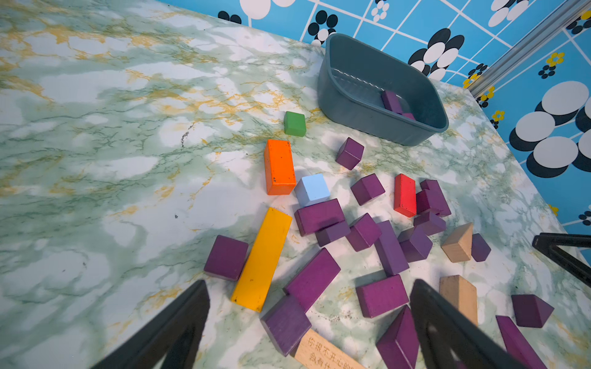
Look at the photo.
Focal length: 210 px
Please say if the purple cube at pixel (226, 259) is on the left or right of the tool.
Left.

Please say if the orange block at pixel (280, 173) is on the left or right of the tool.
Left.

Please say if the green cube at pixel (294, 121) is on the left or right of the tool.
Left.

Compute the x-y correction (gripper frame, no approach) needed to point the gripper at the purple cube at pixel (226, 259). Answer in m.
Left 0.070 metres; down 0.058 metres.

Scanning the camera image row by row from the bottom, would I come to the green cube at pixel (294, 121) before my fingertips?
No.

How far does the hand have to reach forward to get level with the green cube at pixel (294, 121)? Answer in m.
Around 0.247 metres.

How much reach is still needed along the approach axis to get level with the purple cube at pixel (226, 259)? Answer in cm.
Around 6.8 centimetres.

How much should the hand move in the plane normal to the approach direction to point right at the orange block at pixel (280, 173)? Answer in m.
Left 0.029 metres; down 0.021 metres.

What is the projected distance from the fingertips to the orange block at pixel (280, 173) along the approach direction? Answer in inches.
Around 6.0 inches.

